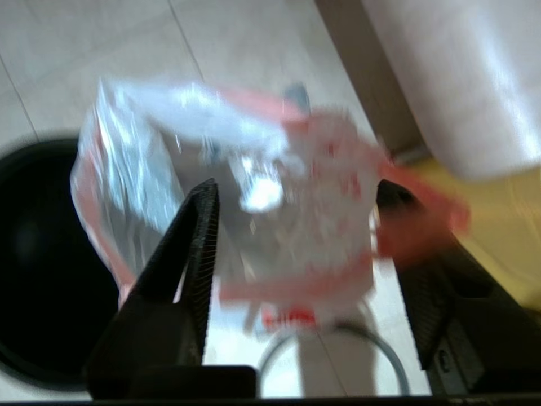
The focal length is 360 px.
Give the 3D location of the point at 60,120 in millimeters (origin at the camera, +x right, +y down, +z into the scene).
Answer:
(-362, -142, 622)

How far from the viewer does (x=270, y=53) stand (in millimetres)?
586

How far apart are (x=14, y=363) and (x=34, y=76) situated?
483 mm

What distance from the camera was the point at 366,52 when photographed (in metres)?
0.571

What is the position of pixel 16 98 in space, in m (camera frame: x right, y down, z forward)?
(-0.441, -0.182, 0.625)

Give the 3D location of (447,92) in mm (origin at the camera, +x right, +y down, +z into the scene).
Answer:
(110, -69, 225)

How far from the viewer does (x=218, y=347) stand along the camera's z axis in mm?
621

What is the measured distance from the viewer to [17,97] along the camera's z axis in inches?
24.62

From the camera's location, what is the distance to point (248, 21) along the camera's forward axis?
0.591 metres

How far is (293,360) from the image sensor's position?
611 mm

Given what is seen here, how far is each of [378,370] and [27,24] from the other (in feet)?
2.748

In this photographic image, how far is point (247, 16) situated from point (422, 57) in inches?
17.39

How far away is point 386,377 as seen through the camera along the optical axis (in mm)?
602

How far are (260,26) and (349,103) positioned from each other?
0.630ft

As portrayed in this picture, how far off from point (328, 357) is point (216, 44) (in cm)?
55.2

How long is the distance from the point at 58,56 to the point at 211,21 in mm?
269

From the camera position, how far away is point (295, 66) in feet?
1.909

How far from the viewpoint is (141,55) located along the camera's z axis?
607 mm
